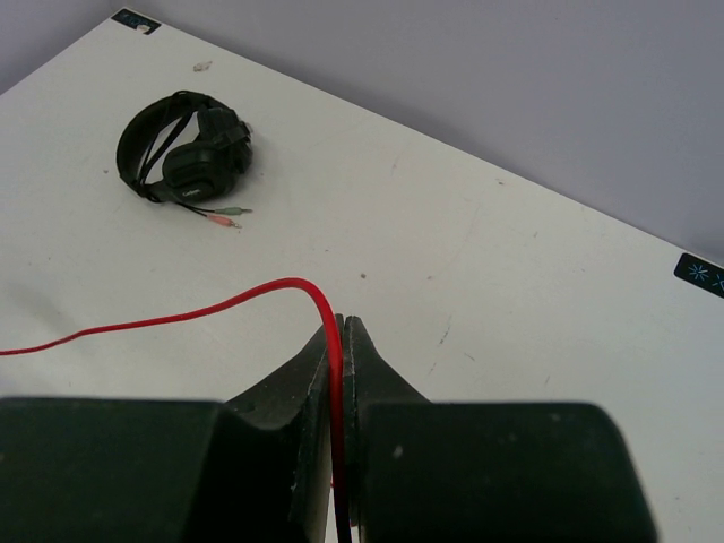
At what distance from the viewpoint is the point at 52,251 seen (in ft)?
1.827

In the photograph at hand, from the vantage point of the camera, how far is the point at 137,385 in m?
0.462

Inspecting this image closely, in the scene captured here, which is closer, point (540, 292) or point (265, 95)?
point (540, 292)

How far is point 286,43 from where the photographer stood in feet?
2.085

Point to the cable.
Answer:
(283,282)

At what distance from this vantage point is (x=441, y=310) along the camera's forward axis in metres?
0.468

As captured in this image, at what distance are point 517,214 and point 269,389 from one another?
1.586 feet

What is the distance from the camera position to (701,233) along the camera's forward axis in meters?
0.457

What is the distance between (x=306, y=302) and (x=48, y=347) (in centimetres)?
29.6

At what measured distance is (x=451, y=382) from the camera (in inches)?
16.98

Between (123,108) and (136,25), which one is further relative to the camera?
(136,25)

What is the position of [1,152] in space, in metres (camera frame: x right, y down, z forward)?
(-0.540, -0.189, 0.656)

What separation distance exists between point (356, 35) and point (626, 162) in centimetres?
34.4

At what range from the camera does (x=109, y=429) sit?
0.033m

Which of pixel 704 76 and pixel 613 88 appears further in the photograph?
pixel 613 88

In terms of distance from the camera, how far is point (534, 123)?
48.3 centimetres

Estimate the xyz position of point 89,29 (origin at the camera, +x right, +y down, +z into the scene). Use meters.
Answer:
(-0.504, -0.459, 0.810)

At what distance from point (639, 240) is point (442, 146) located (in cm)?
25.6
